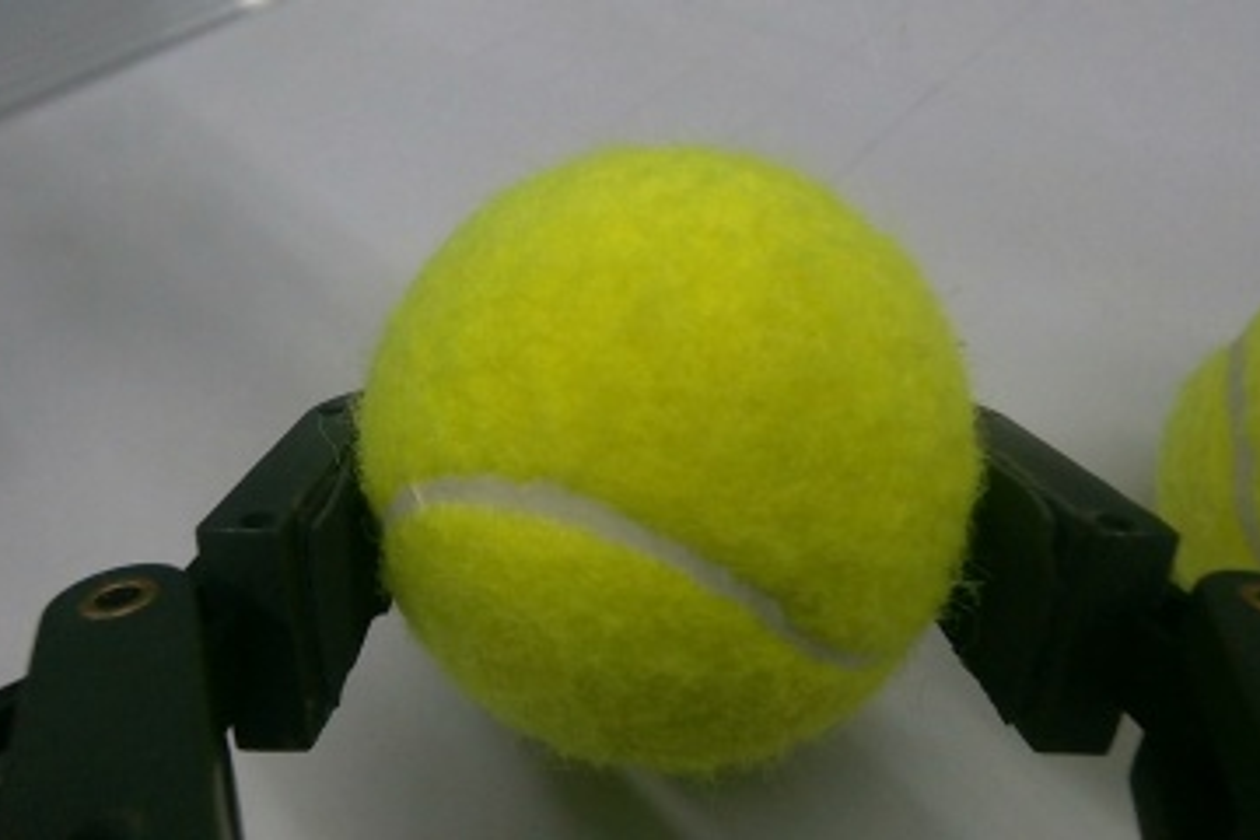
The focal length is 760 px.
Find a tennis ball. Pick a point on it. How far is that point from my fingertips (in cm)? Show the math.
Where the fingertips would meet: pixel (643, 464), depth ≈ 11.2 cm
Tennis ball: pixel (670, 460), depth ≈ 4.9 cm
Forward = object depth - fingertip depth = 4.9 - 11.2 = -6.3 cm
Right of the fingertips ≈ -0.3 cm
Down from the fingertips ≈ -0.4 cm
Total distance = √(forward² + right² + down²) = √((-6.3)² + (-0.3)² + (-0.4)²) = 6.3 cm
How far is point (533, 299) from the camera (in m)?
0.054
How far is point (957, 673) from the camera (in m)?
0.115
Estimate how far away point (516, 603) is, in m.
0.054
